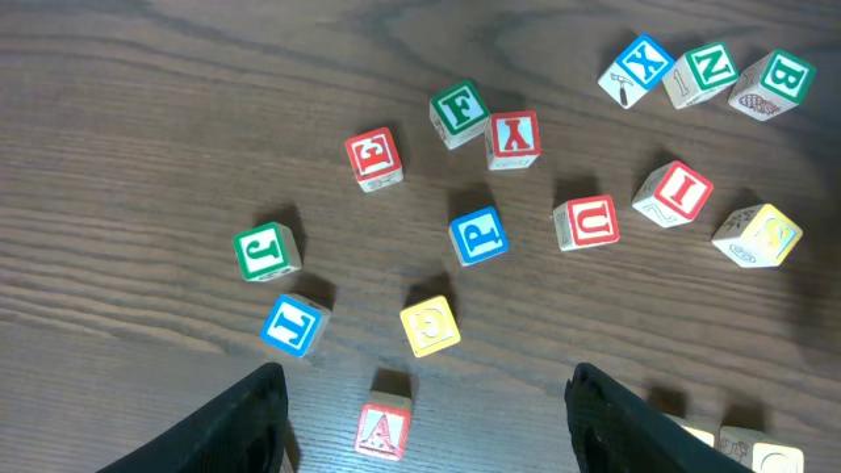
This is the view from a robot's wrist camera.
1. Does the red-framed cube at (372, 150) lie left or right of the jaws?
left
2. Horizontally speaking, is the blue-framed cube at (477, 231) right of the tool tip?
yes
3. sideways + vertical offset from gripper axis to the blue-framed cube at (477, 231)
3.4 cm right, then 4.3 cm down
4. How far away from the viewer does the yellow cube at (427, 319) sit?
26.3 cm
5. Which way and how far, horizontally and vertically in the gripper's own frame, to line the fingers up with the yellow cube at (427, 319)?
0.3 cm right, then 8.9 cm down
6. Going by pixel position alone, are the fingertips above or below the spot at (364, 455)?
above
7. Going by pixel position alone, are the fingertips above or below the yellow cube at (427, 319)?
below
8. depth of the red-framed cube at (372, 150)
27.5 cm
